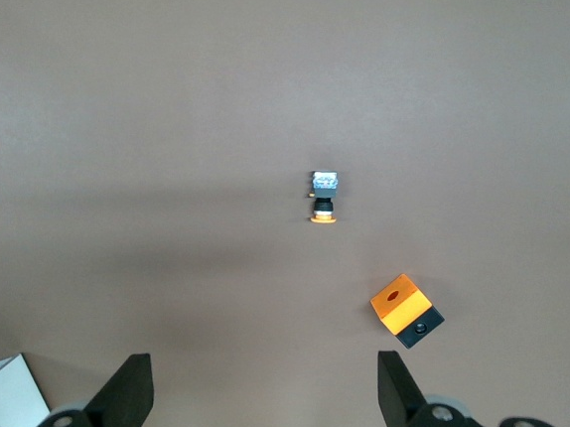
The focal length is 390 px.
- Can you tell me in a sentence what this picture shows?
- It shows a plain grey surface with a few small objects on it, seen from above with dark gripper fingers at the bottom edge.
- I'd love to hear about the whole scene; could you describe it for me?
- A smooth grey surface fills the view, with a small blue, black and orange item near the middle and an orange and black block with a round hole to the lower right. Part of a pale, flat-sided object pokes in at the bottom left corner. Dark gripper parts reach in from the bottom edge, and soft shadows fall across the surface.
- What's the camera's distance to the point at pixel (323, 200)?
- Roughly 586 mm.
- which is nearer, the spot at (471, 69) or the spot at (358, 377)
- The spot at (471, 69).
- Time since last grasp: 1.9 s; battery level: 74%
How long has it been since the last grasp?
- 1.9 s
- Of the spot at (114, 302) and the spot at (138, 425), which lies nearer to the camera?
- The spot at (138, 425).
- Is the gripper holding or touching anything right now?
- No, it doesn't appear to be holding anything.
